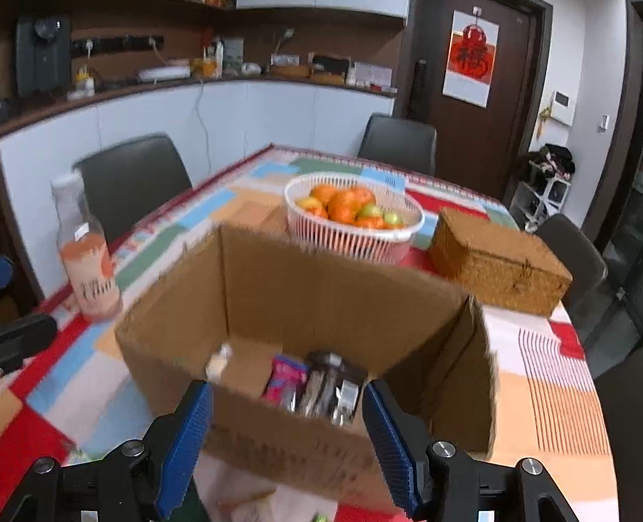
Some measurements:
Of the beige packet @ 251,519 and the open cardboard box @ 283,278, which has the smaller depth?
beige packet
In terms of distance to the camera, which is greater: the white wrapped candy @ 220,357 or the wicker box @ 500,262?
wicker box
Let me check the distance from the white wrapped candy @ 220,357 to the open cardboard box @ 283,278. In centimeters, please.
12
